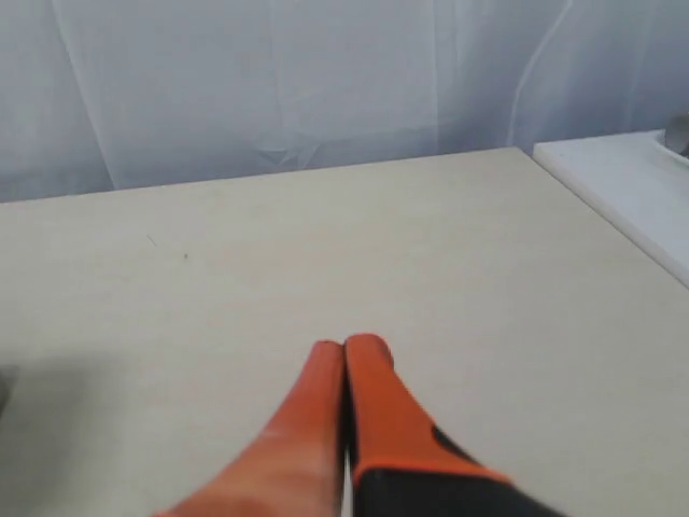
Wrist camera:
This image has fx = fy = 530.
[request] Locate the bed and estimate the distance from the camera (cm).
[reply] can't see any bed
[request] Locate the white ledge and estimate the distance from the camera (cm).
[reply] (x=630, y=189), 63.3 cm
